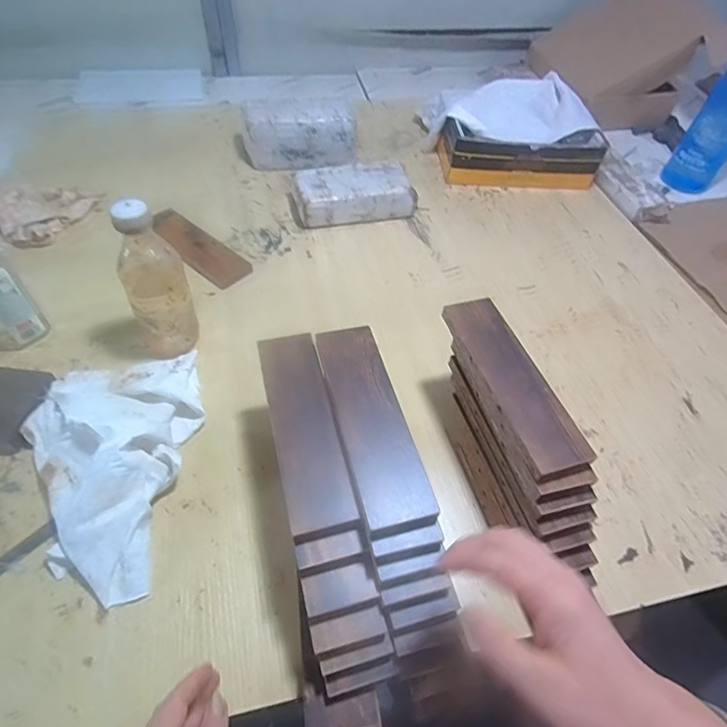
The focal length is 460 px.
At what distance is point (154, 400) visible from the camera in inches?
21.67

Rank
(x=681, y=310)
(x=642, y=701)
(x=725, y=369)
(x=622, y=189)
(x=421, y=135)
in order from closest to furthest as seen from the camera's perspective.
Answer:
(x=642, y=701) → (x=725, y=369) → (x=681, y=310) → (x=622, y=189) → (x=421, y=135)

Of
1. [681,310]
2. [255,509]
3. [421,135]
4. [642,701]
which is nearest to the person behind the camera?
[642,701]

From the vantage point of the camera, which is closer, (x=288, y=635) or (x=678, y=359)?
(x=288, y=635)

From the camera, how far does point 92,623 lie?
434mm

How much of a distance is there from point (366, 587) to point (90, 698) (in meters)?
0.262

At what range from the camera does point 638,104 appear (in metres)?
1.195

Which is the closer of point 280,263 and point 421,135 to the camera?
point 280,263

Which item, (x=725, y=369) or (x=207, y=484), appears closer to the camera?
(x=207, y=484)

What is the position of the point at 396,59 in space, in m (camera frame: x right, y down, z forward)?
(0.096, -0.880, 1.330)

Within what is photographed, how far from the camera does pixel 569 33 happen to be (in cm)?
125.5

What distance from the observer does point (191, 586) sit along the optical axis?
459 millimetres

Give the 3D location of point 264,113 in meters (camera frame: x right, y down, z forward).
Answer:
(-0.187, -0.471, 0.867)

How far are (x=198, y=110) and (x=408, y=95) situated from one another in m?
0.641

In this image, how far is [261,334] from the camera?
2.176 feet

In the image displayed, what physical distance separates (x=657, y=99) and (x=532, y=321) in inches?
35.18

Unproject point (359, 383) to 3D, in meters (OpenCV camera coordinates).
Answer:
(-0.004, 0.020, 0.451)

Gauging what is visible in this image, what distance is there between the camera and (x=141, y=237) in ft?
1.671

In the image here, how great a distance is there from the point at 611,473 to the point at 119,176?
0.963 m

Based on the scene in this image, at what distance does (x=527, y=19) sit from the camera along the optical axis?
1.276m

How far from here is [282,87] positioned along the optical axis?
3.797 feet

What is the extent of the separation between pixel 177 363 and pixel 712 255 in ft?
3.194

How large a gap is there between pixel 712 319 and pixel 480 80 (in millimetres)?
1011
